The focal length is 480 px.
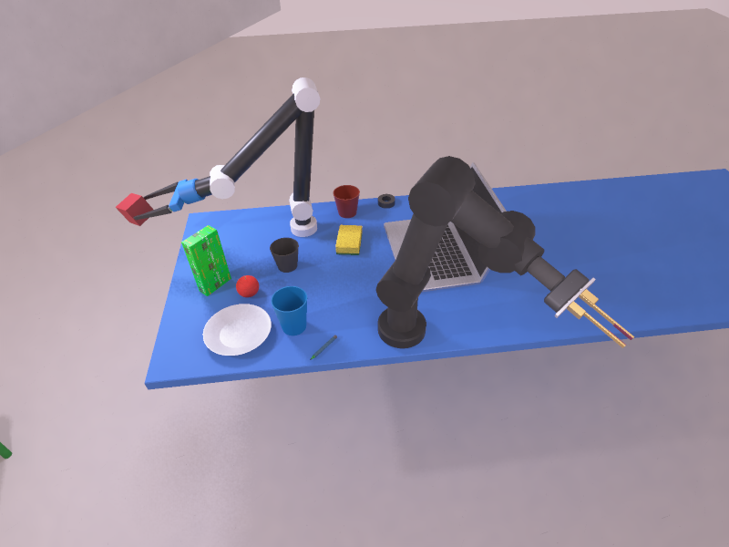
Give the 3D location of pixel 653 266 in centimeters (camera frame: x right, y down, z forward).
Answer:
(84.1, -2.0, 139.6)

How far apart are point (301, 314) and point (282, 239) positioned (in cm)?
31.5

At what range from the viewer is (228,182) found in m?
1.28

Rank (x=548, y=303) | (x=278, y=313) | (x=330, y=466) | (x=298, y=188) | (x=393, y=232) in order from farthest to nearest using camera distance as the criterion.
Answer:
(x=330, y=466) → (x=393, y=232) → (x=298, y=188) → (x=278, y=313) → (x=548, y=303)

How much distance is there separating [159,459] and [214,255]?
2.871 feet

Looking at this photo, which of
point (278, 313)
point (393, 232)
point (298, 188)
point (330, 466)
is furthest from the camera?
point (330, 466)

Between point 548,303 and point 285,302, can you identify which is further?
point 285,302

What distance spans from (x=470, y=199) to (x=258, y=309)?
657 mm

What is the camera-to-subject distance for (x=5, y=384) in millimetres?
1957

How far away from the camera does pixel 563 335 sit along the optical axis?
3.995 feet

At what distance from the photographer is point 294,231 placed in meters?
1.52

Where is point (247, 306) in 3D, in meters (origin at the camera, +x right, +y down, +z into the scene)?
(-0.315, 0.089, 1.292)

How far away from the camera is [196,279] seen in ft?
4.35

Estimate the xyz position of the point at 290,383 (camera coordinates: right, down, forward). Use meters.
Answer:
(-0.298, 0.441, 1.927)

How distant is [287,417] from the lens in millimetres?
1818

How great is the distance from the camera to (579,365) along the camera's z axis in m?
1.96

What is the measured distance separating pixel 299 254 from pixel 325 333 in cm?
32.7

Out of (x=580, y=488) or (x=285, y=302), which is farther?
(x=580, y=488)

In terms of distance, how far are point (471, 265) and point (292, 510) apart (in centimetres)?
98.2

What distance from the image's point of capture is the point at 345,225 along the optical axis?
1521mm

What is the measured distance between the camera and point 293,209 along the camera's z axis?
1.46 metres

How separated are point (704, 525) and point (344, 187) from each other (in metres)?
1.57

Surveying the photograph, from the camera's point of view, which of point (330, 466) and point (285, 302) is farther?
point (330, 466)
